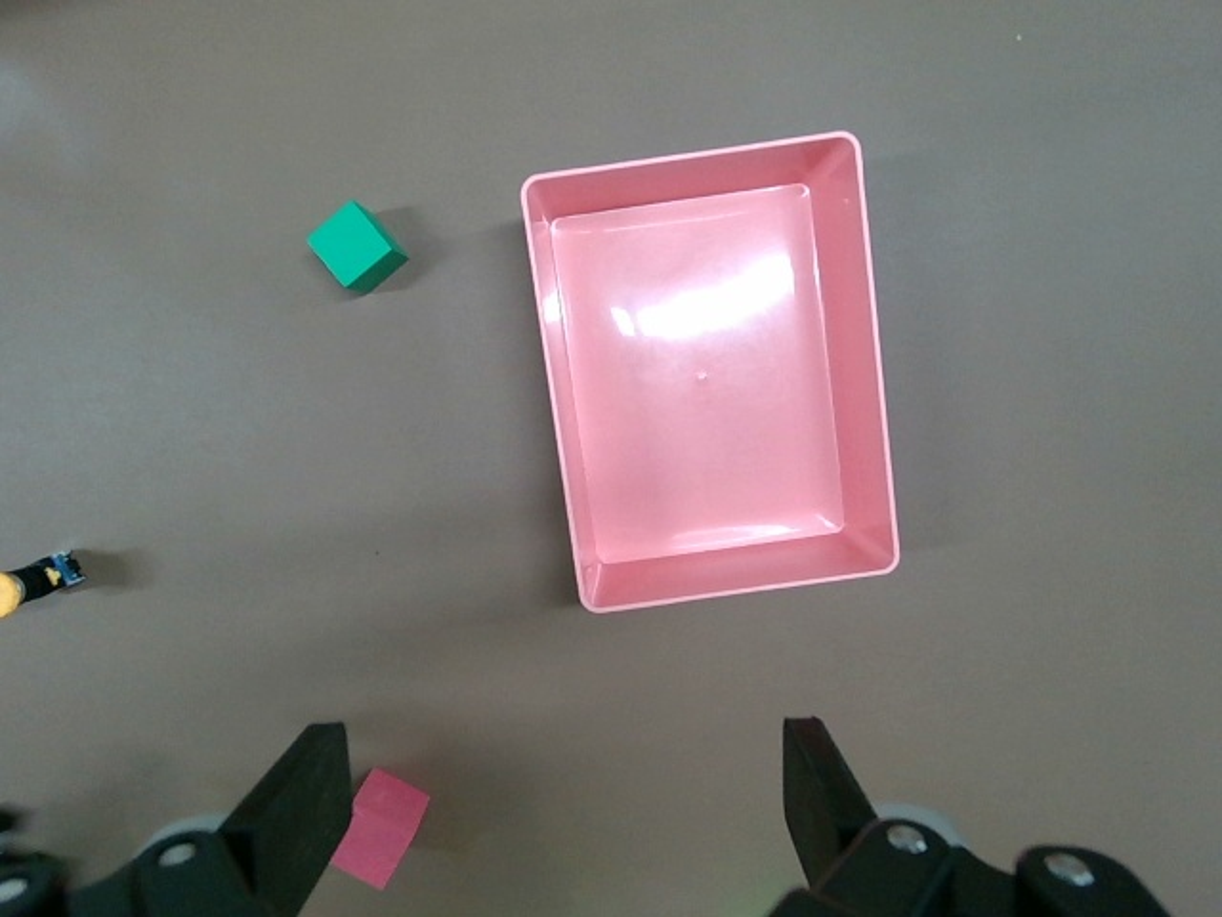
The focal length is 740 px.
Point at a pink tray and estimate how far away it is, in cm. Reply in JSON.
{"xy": [869, 383], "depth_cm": 55.5}
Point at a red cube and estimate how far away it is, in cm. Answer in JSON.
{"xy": [384, 828], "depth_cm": 63.1}
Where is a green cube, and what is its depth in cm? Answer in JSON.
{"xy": [358, 247], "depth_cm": 57.3}
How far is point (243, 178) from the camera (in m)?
0.617
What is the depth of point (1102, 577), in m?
0.651
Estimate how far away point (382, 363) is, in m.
0.635
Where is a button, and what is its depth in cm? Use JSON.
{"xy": [35, 583], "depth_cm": 61.2}
